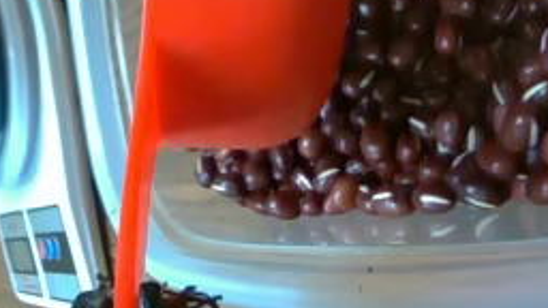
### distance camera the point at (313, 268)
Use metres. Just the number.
0.119

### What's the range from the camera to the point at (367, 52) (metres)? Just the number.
0.141

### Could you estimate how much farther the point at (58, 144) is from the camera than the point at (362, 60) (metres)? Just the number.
0.216

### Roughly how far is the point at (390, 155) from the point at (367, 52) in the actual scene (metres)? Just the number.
0.020

